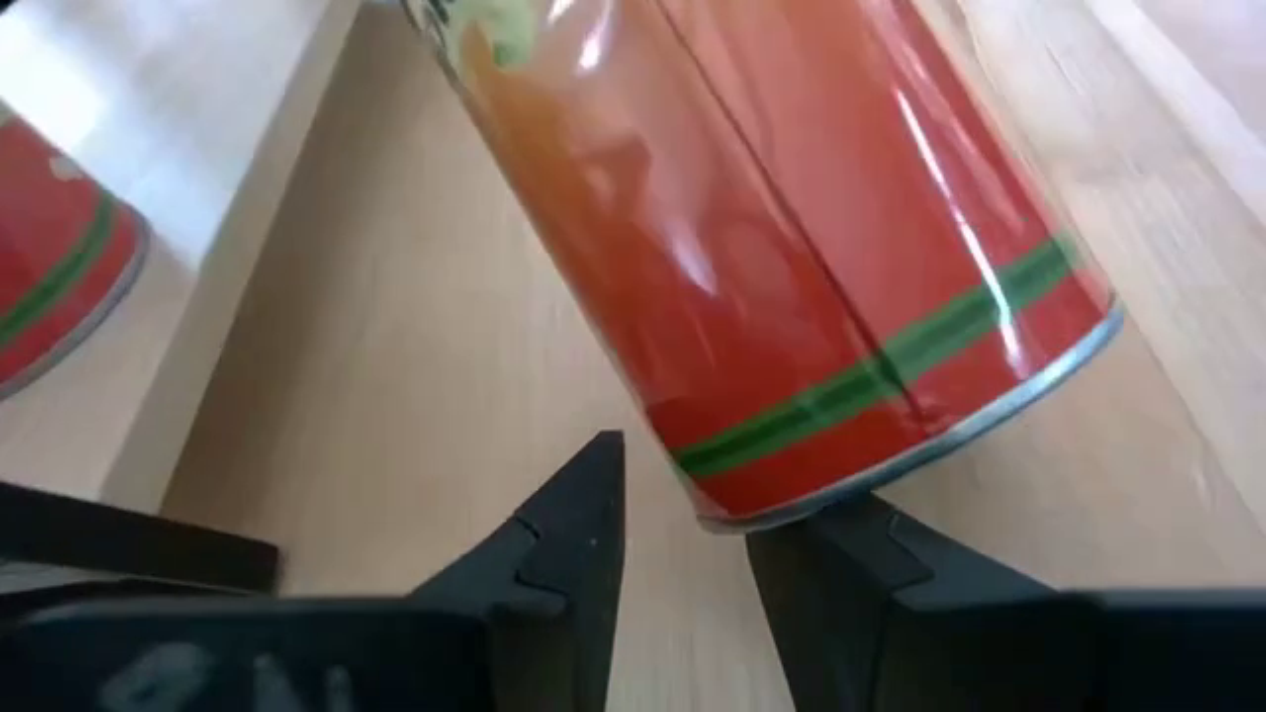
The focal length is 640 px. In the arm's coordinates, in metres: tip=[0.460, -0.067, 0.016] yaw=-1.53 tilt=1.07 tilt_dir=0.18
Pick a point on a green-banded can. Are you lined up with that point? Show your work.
Green-banded can: pixel (831, 236)
Where the gripper would land if lowered straight down: (696, 460)
Error right in the image ≈ 0.022 m
Error up in the image ≈ -0.002 m
Image right, in the arm's axes = (cos(yaw), sin(yaw)) = (cos(-1.53), sin(-1.53)) = (0.041, -0.999)
Image up, in the arm's axes = (-sin(yaw), cos(yaw)) = (0.999, 0.041)
Move = error right * image right + error up * image up = 0.022 * (0.041, -0.999) + (-0.002) * (0.999, 0.041) = (-0.001, -0.022) m
Target = tip + move = (0.460, -0.067) + (-0.001, -0.022) = (0.459, -0.089) m
Length of the move = sqrt((-0.001)^2 + (-0.022)^2) = 0.022 m
Lined up (within 0.02 m)? 0.022 >= 0.02, so no
